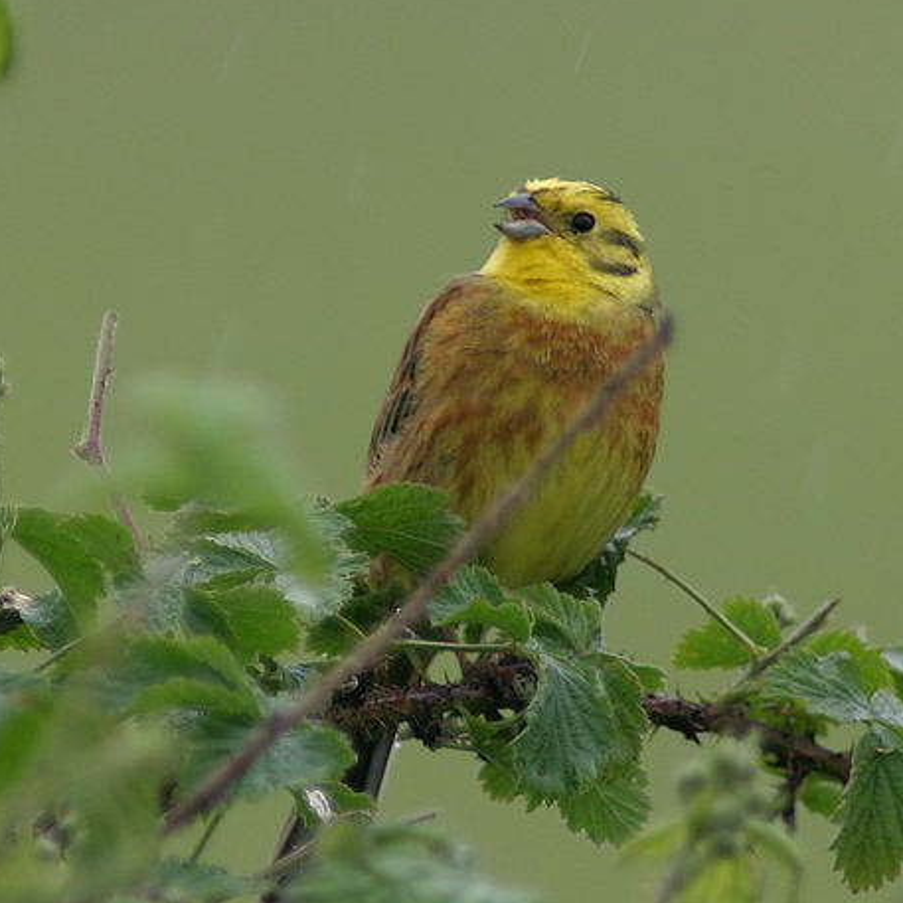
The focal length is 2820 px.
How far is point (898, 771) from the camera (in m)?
0.703
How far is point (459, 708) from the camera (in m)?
0.729
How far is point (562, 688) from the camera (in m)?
0.686
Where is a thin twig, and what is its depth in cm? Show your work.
Pixel: (417, 595)
Edge pixels: (164, 832), (670, 319)
Size in the image = sqrt((670 - 164)^2 + (832 - 319)^2) = 721 px
Actual size ≈ 12.6 cm
Distance from the camera = focal length * actual size / size in the image = 2820 * 12.6 / 721 = 49.3 cm
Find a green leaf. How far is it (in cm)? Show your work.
Pixel: (228, 465)
Edge pixels: (149, 386), (330, 566)
Size in the image = sqrt((330 - 149)^2 + (566 - 386)^2) = 255 px
Actual size ≈ 4.2 cm
Distance from the camera = focal length * actual size / size in the image = 2820 * 4.2 / 255 = 46.4 cm
